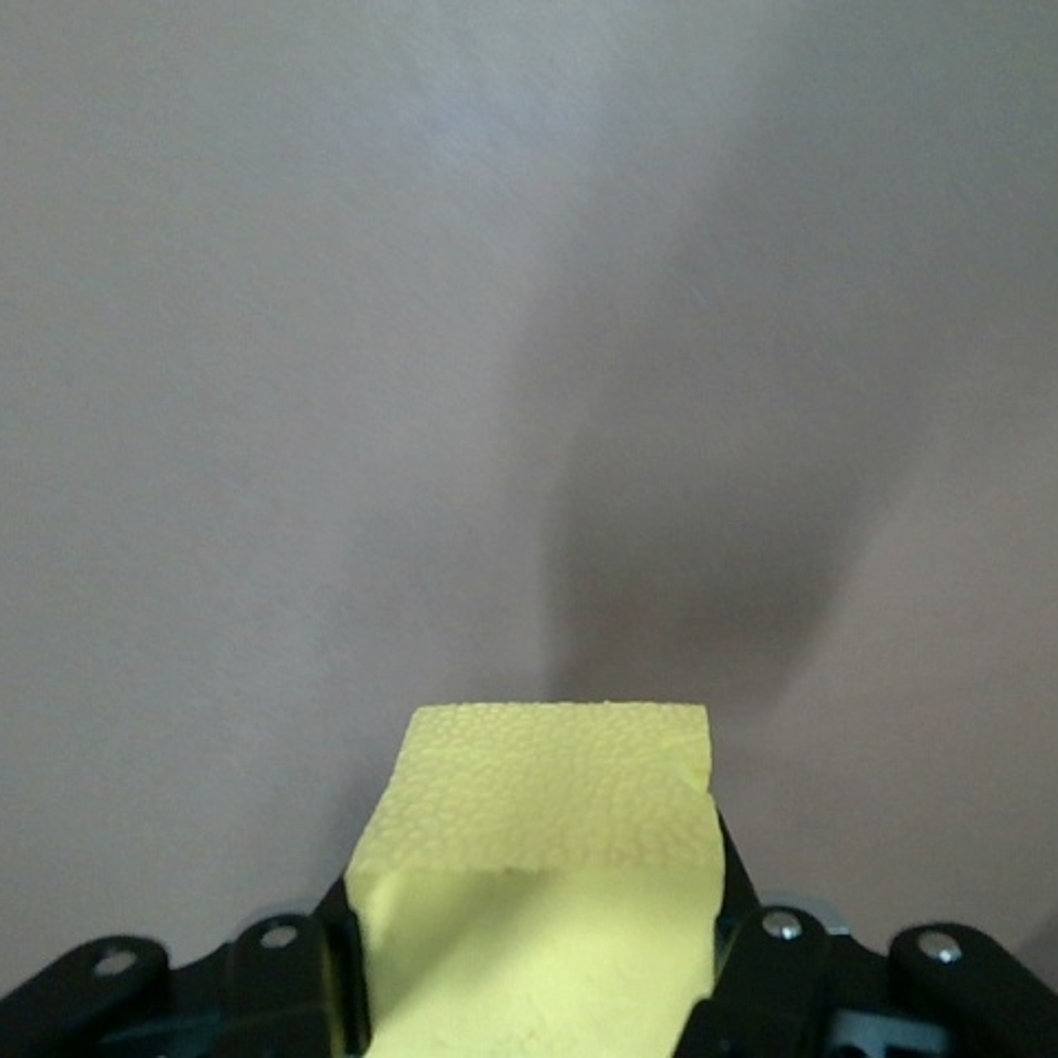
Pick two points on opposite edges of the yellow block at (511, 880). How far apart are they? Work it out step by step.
Actual size ≈ 5.3 cm
Edge pixels: (347, 880), (721, 880)
Apparent size = 721 - 347 = 374 px
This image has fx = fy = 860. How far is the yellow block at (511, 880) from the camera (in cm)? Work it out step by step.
Depth = focal length · actual size / apparent size = 860 · 5.3 / 374 = 12.2 cm
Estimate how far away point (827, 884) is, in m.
0.27
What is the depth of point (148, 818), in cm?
24.2
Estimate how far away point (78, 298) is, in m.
0.21
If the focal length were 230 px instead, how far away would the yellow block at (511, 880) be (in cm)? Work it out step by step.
Depth = focal length · actual size / apparent size = 230 · 5.3 / 374 = 3.3 cm
